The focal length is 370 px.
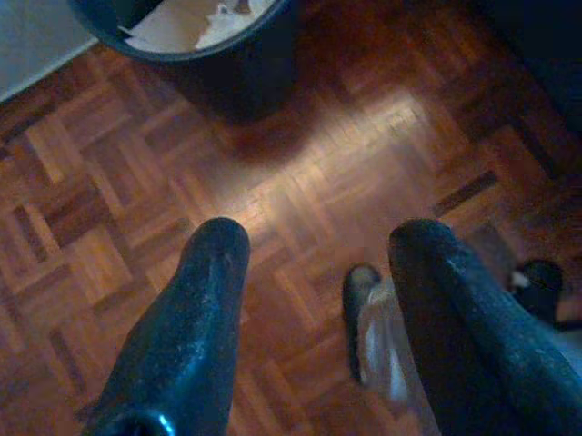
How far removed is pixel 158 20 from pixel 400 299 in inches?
23.52

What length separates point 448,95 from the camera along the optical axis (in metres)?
0.647

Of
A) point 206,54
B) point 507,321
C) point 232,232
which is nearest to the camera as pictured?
point 507,321

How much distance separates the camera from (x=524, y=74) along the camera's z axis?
0.634 metres

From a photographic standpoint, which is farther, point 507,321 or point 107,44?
point 107,44

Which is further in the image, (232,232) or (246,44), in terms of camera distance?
(246,44)

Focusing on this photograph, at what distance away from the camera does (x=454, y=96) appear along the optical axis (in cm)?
64.6

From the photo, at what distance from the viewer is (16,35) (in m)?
0.615

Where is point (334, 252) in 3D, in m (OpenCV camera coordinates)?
(0.072, 0.061, 0.642)

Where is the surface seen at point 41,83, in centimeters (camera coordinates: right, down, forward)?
(-49.7, -26.5, 72.3)

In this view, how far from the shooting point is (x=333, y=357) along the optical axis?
0.628 m

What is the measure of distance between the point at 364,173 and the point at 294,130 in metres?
0.149

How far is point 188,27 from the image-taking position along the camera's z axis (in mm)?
563

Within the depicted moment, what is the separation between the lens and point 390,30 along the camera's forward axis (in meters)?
0.667

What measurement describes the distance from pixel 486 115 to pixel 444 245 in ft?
2.163

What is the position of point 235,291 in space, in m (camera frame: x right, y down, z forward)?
(-0.012, 0.016, 0.078)

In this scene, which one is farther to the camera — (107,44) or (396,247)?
(107,44)

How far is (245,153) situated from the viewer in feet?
2.208

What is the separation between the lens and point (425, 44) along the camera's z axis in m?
0.659

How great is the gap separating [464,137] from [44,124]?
0.791 metres

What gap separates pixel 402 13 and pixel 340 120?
9.06 inches

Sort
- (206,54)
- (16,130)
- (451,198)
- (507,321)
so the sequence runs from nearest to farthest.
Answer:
(507,321) → (206,54) → (451,198) → (16,130)

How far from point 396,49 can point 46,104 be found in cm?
68.0
